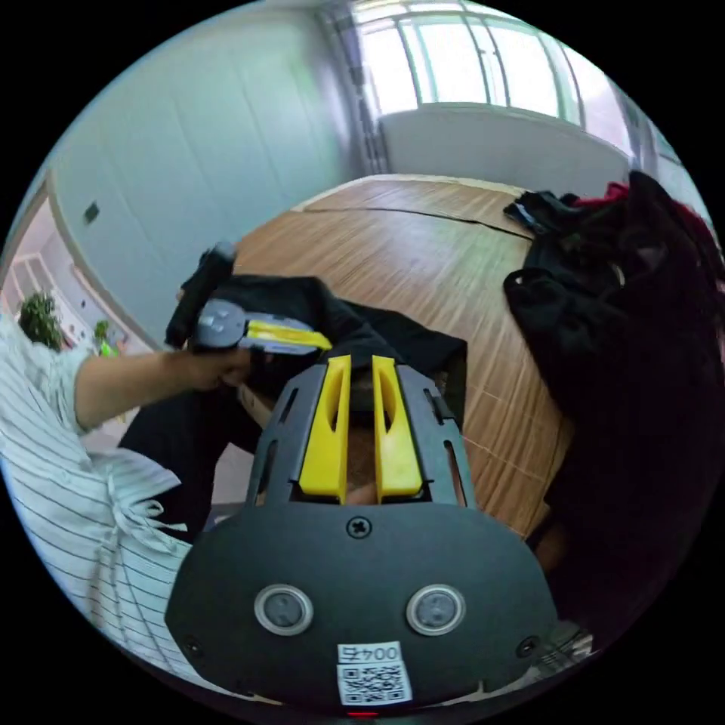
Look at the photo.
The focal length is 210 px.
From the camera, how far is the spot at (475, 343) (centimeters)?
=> 30.8 cm
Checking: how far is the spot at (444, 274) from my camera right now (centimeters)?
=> 41.4 cm
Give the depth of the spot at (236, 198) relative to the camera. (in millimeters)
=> 1121 mm
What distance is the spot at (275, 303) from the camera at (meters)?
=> 0.415 m
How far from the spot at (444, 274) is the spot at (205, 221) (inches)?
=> 67.2 in
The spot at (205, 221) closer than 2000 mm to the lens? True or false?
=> true
